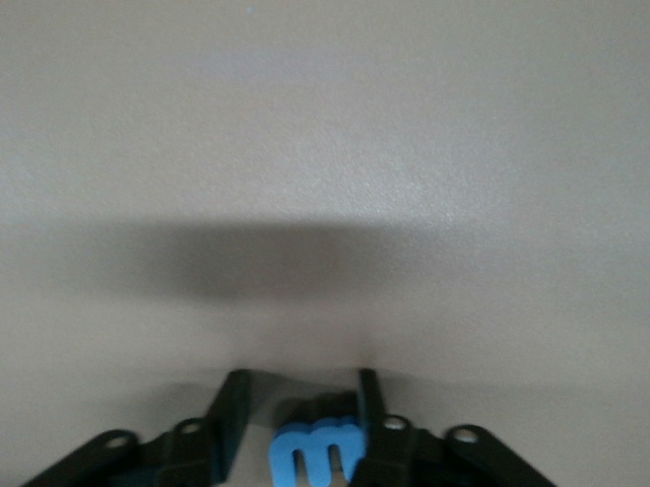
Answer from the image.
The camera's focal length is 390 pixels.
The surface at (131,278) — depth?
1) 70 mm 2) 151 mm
2
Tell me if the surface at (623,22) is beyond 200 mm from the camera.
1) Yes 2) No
2
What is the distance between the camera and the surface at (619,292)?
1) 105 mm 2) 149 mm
2
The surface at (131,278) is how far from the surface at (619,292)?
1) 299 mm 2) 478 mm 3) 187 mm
3
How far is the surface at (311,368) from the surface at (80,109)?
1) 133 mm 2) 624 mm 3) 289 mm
1
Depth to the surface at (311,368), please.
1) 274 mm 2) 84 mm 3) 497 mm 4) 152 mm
4
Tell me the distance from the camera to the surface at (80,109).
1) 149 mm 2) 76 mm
1
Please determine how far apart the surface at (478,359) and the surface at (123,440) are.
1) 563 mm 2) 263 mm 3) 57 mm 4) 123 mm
4
